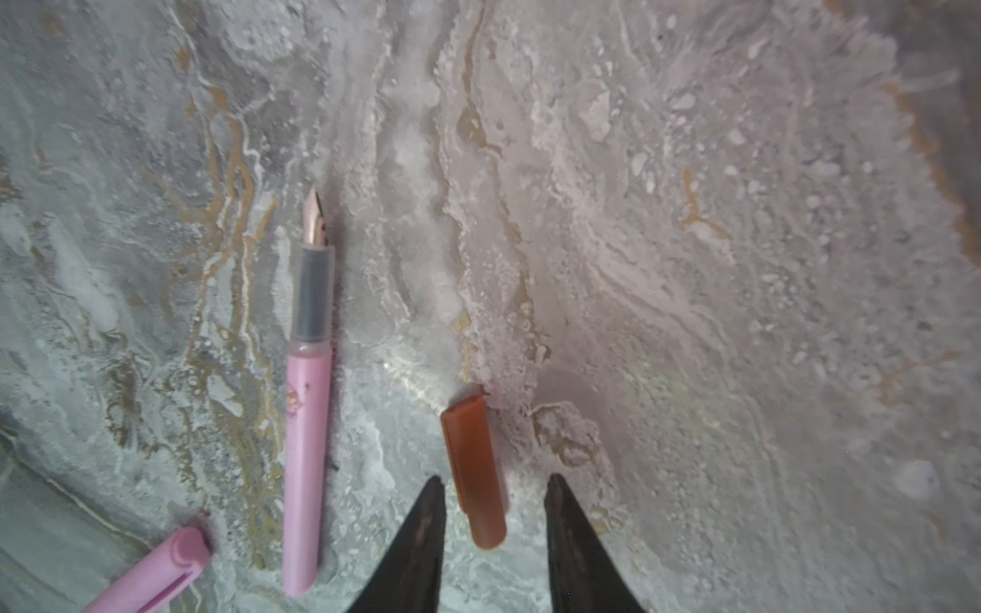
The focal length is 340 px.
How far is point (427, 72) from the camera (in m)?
0.10
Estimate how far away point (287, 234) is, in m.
0.11
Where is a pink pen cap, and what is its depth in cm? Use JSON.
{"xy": [159, 572], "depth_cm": 11.8}
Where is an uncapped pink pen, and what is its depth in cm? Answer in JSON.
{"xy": [306, 450], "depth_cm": 10.6}
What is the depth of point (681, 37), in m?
0.09
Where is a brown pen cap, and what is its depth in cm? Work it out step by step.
Location: (472, 472)
Endpoints: (452, 473), (498, 464)
Span in pixels = sqrt((498 - 452)^2 + (473 - 464)^2) = 47 px
True span ≈ 1.4 cm
Depth = focal length * true span / span in pixels = 340 * 1.4 / 47 = 10.1 cm
